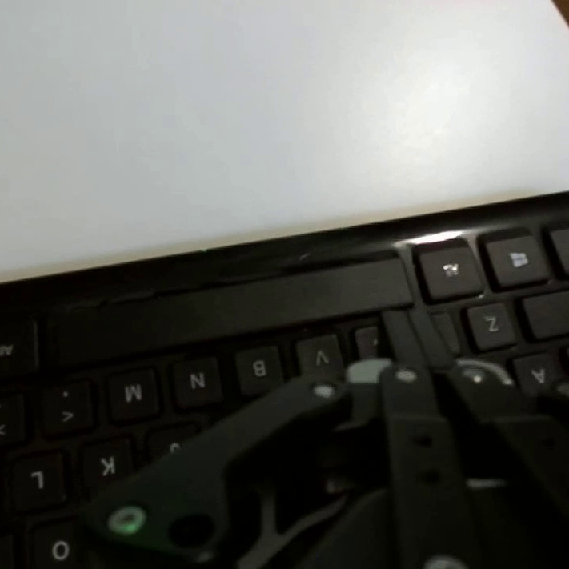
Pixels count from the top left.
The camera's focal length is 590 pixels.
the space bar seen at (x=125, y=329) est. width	16 mm
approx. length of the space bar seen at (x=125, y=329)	111 mm
